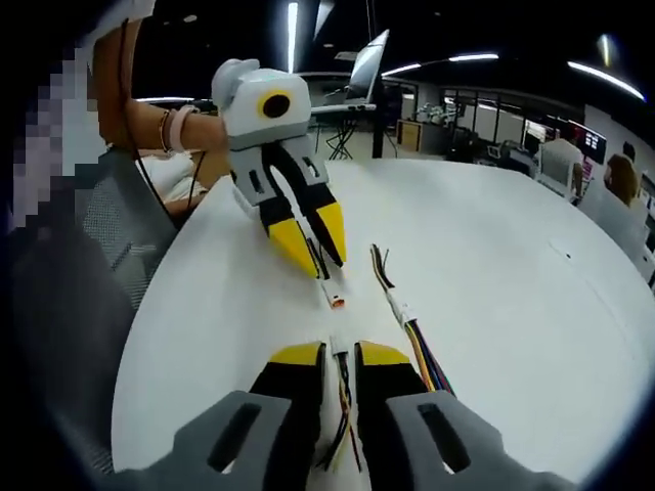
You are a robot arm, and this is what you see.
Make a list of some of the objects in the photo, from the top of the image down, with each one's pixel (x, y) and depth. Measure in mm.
1. wooden cabinet: [408, 133], 3734 mm
2. multicolored wire bundle: [433, 376], 109 mm

